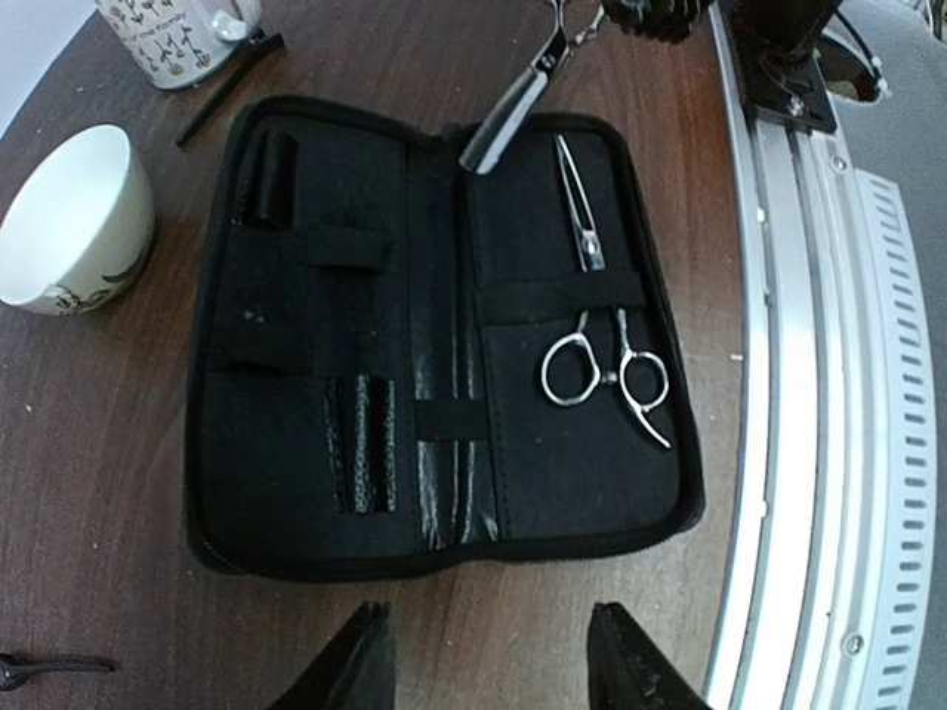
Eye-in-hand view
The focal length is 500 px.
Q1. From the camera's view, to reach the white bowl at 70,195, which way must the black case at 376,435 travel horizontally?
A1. Left.

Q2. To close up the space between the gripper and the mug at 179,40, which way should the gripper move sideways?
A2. Left.

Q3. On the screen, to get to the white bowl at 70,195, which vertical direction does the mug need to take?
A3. Down.

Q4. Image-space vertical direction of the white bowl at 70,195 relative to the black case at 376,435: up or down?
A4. Up.

